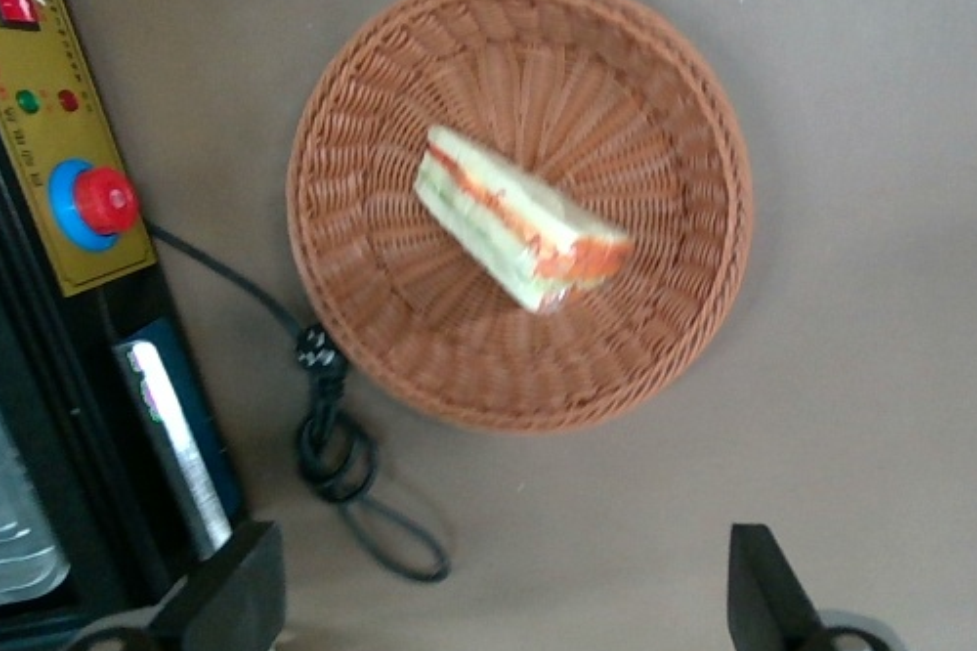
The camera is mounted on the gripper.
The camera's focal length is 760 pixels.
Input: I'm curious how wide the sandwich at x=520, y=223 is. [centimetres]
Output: 6.0 centimetres.
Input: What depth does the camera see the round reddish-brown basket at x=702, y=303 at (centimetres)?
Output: 49.2 centimetres.
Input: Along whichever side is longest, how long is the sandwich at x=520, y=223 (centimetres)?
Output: 14.1 centimetres.
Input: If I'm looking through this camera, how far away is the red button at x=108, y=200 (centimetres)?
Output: 49.0 centimetres.
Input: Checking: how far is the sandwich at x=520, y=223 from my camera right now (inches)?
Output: 16.9 inches.
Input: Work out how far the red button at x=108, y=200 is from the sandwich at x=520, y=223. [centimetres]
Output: 28.0 centimetres.
